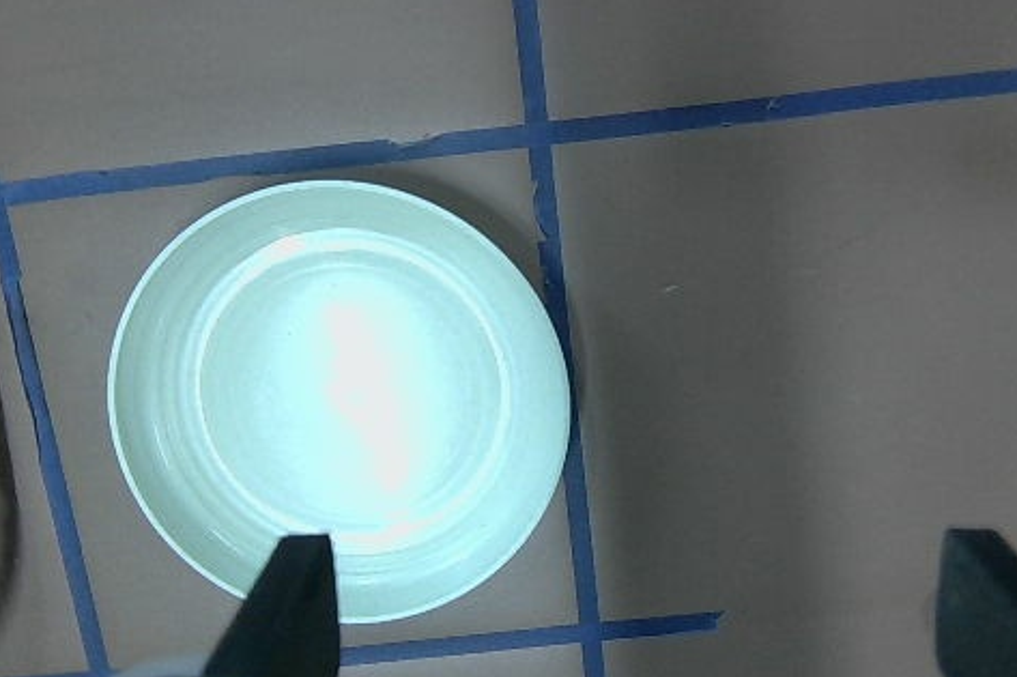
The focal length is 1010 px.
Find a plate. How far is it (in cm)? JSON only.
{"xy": [338, 366], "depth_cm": 44.6}
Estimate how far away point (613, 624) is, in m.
0.481
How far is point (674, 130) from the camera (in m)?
0.429
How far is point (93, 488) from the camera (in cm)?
46.5
